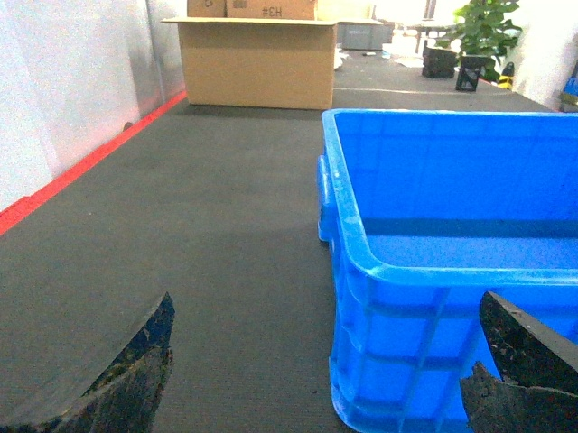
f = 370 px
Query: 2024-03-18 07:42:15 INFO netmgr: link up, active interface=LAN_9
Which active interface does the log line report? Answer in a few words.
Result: LAN_9
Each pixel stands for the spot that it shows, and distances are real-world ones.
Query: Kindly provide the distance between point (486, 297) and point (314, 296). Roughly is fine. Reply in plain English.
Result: It's about 315 mm.
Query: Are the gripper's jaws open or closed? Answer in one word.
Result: Open
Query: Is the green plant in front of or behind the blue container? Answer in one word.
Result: Behind
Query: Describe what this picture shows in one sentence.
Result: A blue plastic container sits on a dark grey surface between two dark gripper fingers, with cardboard boxes and a green plant in the background.
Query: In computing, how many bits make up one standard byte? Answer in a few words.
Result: Eight bits
